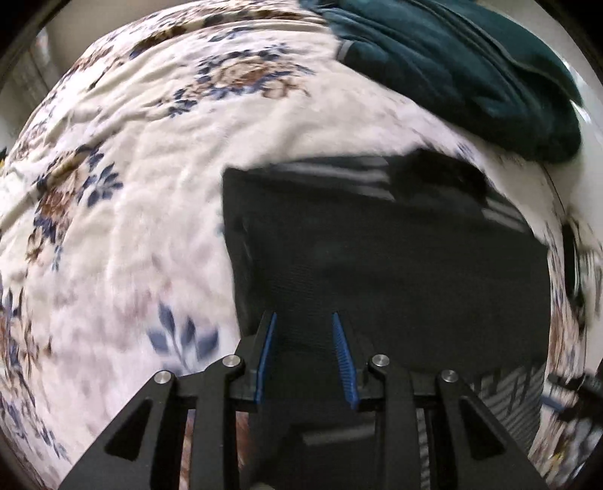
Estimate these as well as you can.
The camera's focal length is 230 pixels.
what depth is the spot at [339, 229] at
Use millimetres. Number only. 202
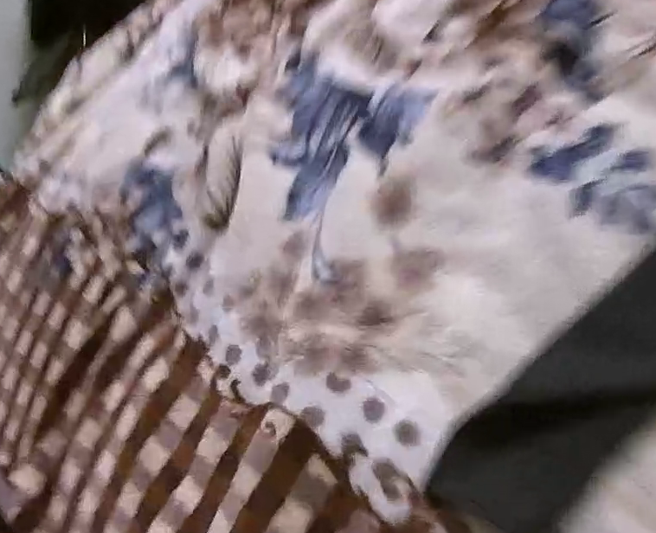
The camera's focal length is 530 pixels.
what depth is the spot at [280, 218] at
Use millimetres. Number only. 220
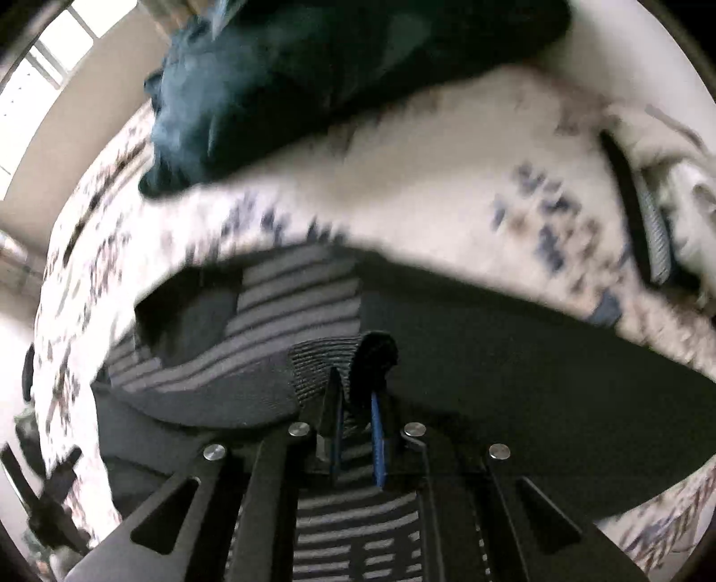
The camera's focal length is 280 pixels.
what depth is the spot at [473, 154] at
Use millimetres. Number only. 223
